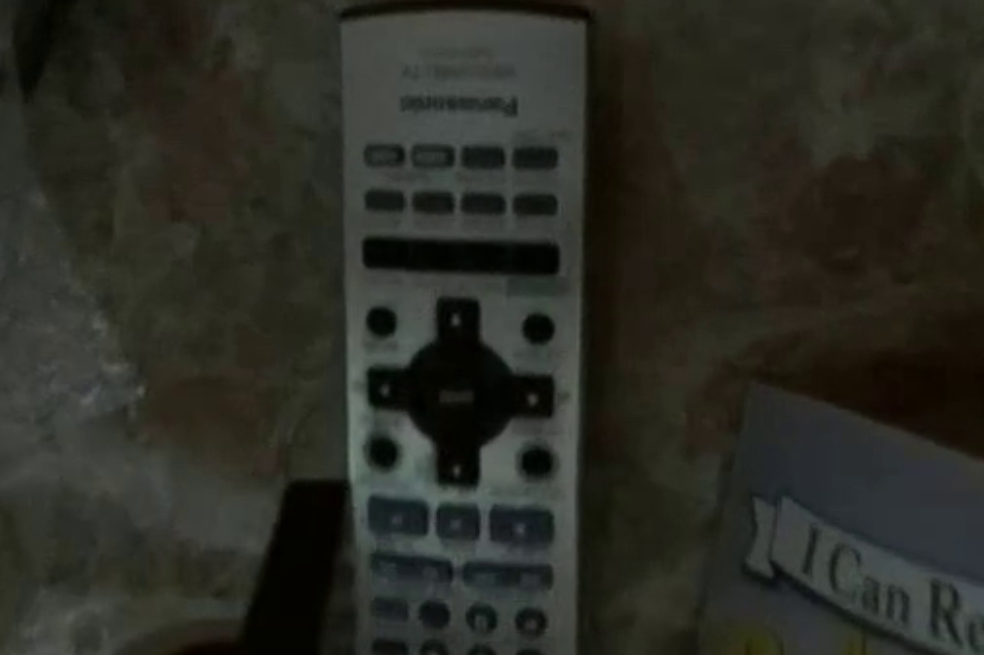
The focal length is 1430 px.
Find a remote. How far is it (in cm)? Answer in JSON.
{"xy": [462, 75], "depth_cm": 27.2}
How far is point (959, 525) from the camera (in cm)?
23.6
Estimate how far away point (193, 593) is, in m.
0.327
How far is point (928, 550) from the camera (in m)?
0.241
